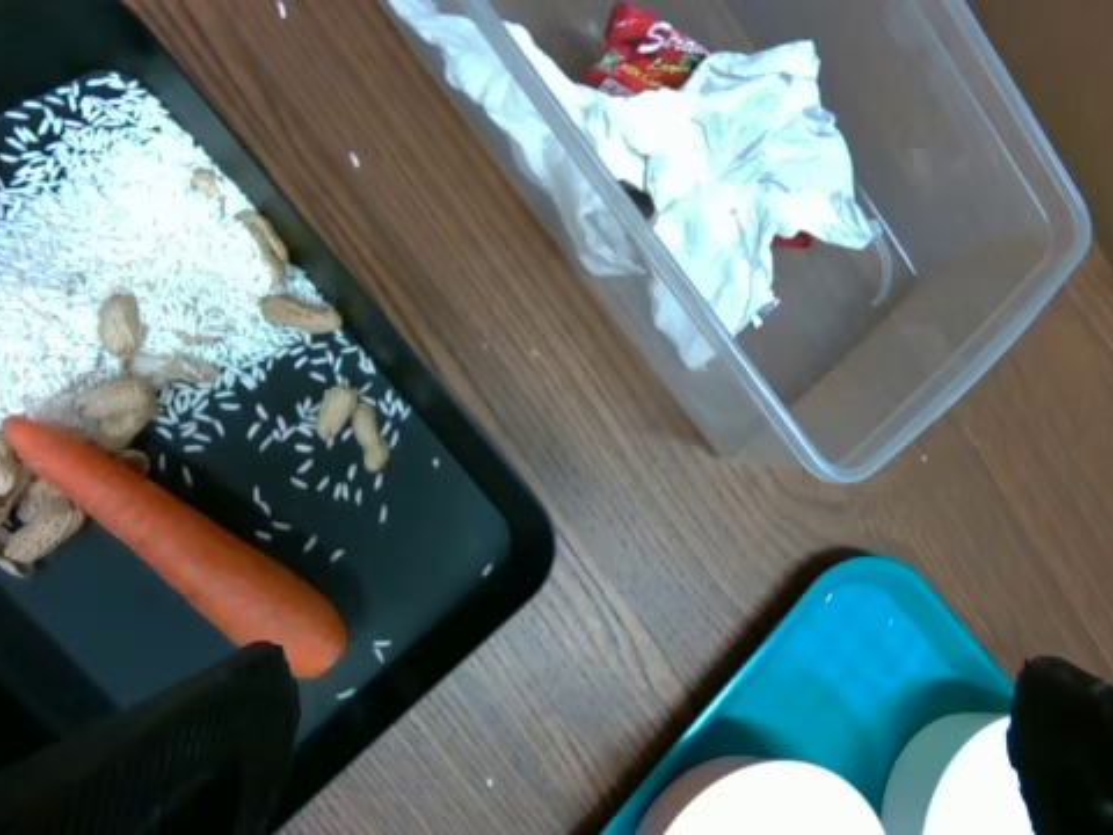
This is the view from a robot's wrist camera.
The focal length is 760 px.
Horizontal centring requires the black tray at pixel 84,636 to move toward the right.
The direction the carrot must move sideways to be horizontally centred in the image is right.
